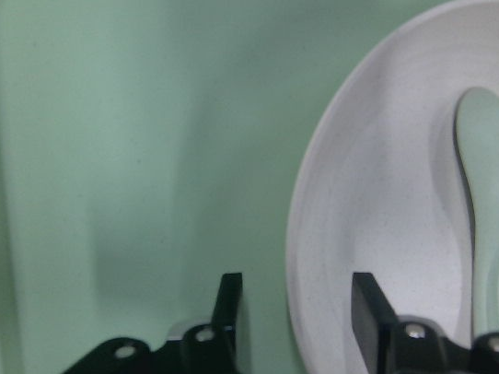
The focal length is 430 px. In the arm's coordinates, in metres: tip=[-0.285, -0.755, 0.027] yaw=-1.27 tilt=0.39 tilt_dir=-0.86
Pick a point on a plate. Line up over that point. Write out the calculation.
Plate: pixel (380, 198)
Spot straight below the gripper: (296, 300)
Gap right in the image ~ 0.037 m
Gap up in the image ~ 0.037 m
Image right, in the arm's axes = (cos(yaw), sin(yaw)) = (cos(-1.27), sin(-1.27)) = (0.296, -0.955)
Image up, in the arm's axes = (-sin(yaw), cos(yaw)) = (0.955, 0.296)
Move = gap right * image right + gap up * image up = 0.037 * (0.296, -0.955) + 0.037 * (0.955, 0.296) = (0.046, -0.024) m
New position = tip + move = (-0.285, -0.755) + (0.046, -0.024) = (-0.239, -0.779) m
Length of the move = sqrt(0.046**2 + (-0.024)**2) = 0.052 m
Lined up before the move (within 0.02 m)? 0.052 >= 0.02, so no
